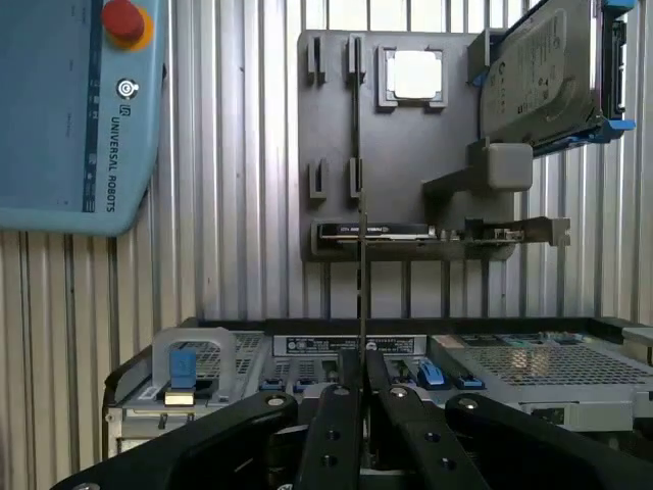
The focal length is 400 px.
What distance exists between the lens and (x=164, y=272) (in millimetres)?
378

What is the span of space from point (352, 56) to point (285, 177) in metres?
0.123

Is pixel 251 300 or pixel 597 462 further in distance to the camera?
pixel 251 300

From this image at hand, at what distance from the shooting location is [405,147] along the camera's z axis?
0.380 m

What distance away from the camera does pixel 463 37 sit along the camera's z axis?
0.381 m

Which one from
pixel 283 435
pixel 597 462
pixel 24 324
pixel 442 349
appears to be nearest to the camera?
pixel 597 462

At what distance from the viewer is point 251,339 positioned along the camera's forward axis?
0.360 meters

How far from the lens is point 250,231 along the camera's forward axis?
382mm

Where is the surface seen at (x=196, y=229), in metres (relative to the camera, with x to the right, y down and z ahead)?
(-0.122, -0.020, 0.381)

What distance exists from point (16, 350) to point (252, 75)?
34.0 centimetres

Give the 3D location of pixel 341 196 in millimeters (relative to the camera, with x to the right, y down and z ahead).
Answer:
(15, -50, 377)

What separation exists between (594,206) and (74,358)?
531mm

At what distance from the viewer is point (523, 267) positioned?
1.318 ft

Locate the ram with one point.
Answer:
(362,204)

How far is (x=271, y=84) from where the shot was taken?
1.247 feet

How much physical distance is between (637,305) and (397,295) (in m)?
0.251

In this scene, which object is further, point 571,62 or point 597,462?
point 571,62

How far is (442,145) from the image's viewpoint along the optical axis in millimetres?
383
